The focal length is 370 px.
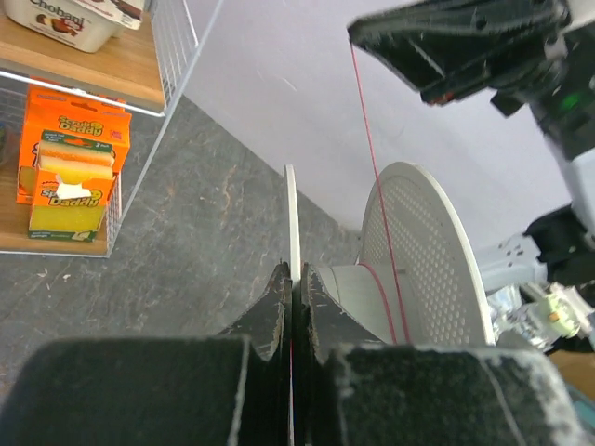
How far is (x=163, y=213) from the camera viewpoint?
594mm

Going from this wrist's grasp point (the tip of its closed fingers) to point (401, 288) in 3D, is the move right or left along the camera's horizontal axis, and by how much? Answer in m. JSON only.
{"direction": "right", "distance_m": 0.051}

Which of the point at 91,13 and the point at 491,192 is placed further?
the point at 491,192

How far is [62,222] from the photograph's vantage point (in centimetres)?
43.3

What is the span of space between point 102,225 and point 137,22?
280 millimetres

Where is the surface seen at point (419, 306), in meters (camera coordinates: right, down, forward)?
(0.054, 0.038, 0.168)

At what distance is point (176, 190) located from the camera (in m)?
0.641

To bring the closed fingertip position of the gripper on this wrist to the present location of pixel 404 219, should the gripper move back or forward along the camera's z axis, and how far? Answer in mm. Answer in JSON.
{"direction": "forward", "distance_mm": 40}

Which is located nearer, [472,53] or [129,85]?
[472,53]

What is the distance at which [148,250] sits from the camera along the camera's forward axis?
1.757 ft

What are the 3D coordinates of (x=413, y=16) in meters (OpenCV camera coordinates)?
(0.072, -0.135, 0.236)

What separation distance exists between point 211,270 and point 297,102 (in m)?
0.428

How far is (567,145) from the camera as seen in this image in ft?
1.156

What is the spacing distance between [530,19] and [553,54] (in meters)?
0.029

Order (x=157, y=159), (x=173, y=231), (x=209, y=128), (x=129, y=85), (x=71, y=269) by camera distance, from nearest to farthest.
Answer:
(x=129, y=85) → (x=71, y=269) → (x=173, y=231) → (x=157, y=159) → (x=209, y=128)

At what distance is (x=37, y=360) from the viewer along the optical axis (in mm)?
32

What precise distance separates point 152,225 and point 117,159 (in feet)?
0.475

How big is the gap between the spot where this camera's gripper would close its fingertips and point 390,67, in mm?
192

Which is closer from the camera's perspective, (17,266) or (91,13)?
(91,13)

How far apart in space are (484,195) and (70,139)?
0.743 m

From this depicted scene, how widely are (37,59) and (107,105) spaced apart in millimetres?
147

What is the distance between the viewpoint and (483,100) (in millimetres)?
686

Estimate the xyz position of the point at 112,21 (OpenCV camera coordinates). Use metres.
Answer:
(-0.164, -0.174, 0.309)

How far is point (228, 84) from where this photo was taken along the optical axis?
82.8cm

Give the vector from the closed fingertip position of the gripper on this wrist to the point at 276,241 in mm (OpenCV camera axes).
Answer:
(-49, 14, 559)

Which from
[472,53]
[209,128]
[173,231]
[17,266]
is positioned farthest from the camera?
[209,128]

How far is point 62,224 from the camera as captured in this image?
436mm
